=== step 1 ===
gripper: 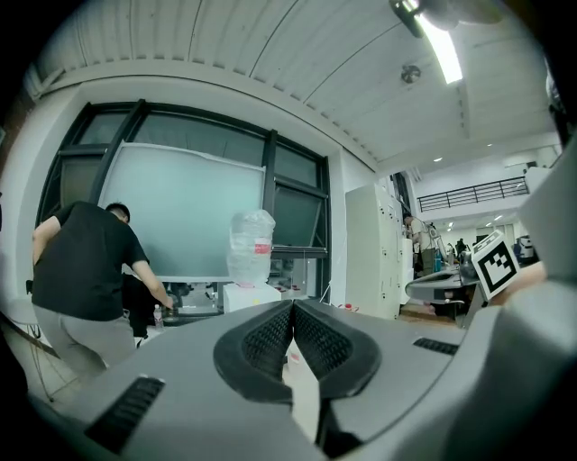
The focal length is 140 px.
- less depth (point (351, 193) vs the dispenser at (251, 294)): The dispenser at (251, 294)
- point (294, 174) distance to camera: 1.8 metres
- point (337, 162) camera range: 1.8 metres
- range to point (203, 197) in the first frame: 1.1 metres
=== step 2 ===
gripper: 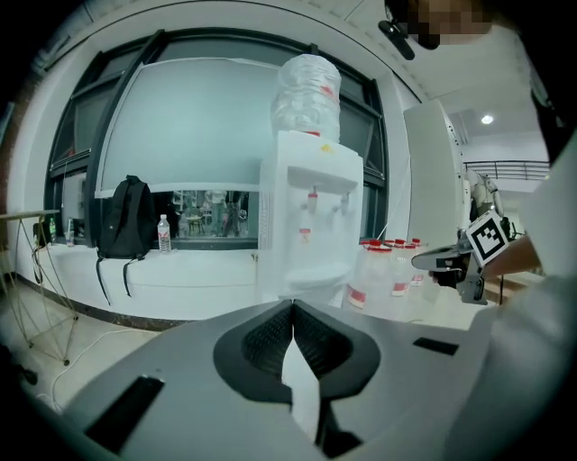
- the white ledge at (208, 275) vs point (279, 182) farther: The white ledge at (208, 275)
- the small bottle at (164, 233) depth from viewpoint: 0.6 metres
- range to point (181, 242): 0.7 metres
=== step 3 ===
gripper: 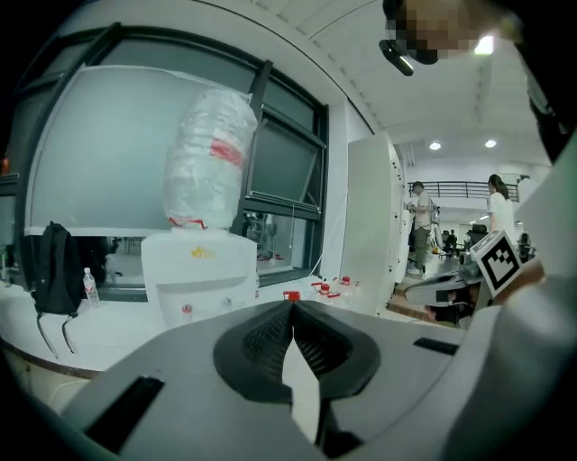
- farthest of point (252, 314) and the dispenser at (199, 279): The dispenser at (199, 279)
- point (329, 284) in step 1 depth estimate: 1.7 metres
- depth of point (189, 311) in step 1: 1.0 metres
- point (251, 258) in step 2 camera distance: 0.7 metres
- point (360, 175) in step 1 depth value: 2.0 metres
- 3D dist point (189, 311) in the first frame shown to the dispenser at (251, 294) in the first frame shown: 0.9 metres
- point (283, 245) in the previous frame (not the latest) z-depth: 0.3 metres
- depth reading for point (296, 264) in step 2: 0.4 metres
